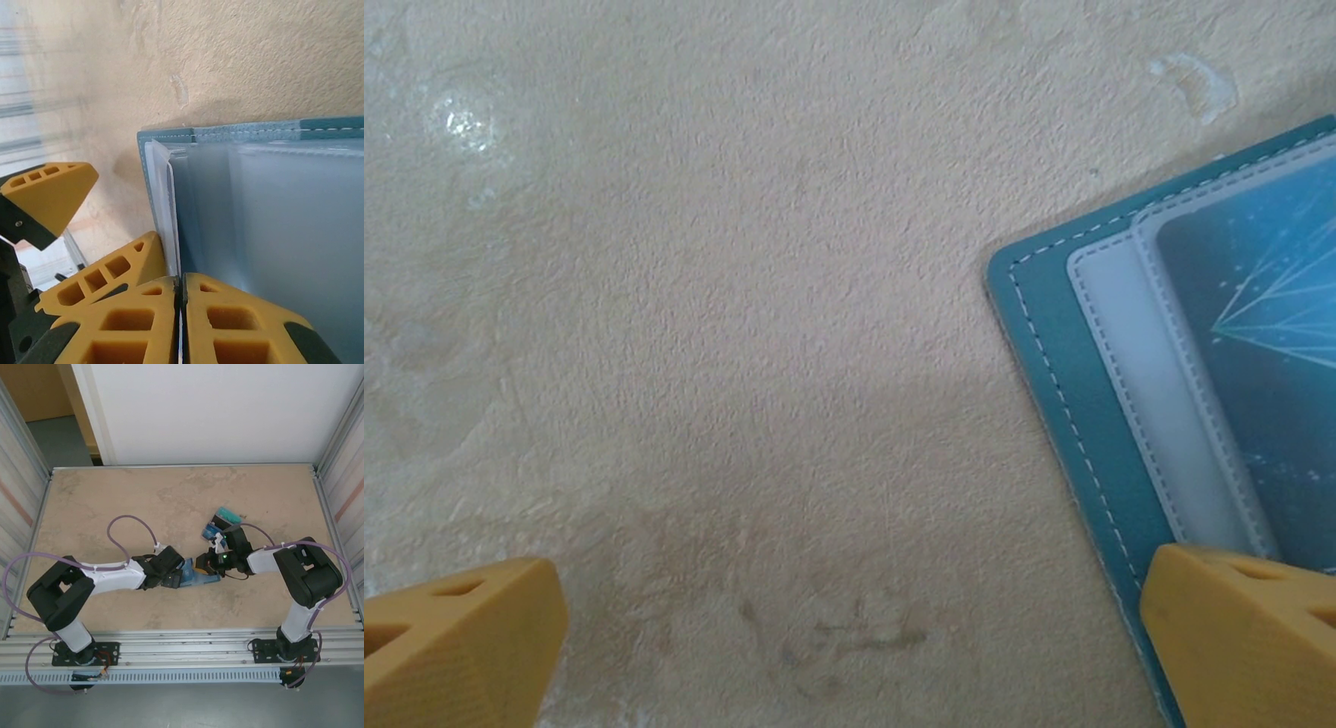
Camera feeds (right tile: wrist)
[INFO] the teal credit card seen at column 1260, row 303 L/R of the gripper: Right
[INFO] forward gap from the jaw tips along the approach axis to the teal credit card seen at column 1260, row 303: 1.6 centimeters
